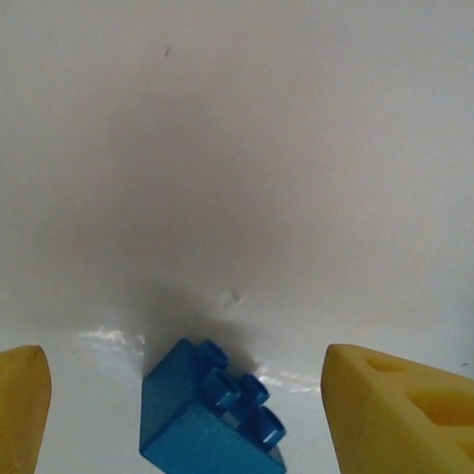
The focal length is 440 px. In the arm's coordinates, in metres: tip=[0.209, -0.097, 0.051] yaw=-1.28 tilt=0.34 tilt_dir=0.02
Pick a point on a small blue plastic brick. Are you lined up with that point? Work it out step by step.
Small blue plastic brick: pixel (206, 424)
Spot straight below the gripper: (172, 307)
Offset right in the image ≈ 0.004 m
Offset up in the image ≈ -0.017 m
Image right, in the arm's axes = (cos(yaw), sin(yaw)) = (cos(-1.28), sin(-1.28)) = (0.287, -0.958)
Image up, in the arm's axes = (-sin(yaw), cos(yaw)) = (0.958, 0.287)
Move = offset right * image right + offset up * image up = 0.004 * (0.287, -0.958) + (-0.017) * (0.958, 0.287) = (-0.015, -0.009) m
Goal = tip + move = (0.209, -0.097) + (-0.015, -0.009) = (0.194, -0.106) m
Length of the move = sqrt((-0.015)^2 + (-0.009)^2) = 0.017 m
Lined up (within 0.02 m)? 0.017 < 0.02, so yes
